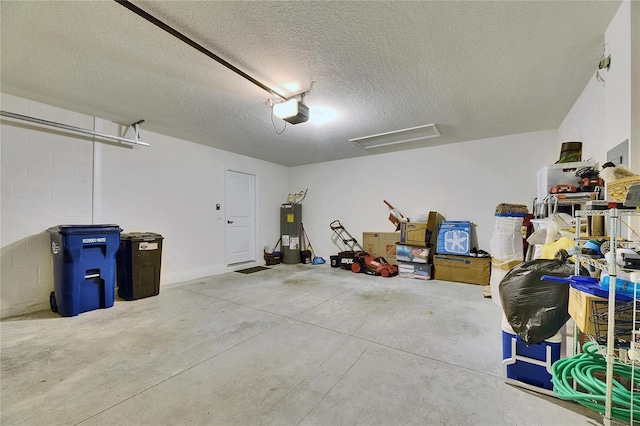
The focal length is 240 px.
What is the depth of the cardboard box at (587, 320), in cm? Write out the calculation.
Edges: (568, 305), (631, 326)
Real span ≈ 30.7 cm
Span in pixels = √((631 − 568)² + (326 − 305)²) = 66 px
Depth = focal length × real span / span in pixels = 240 × 30.7 / 66 = 111.6 cm
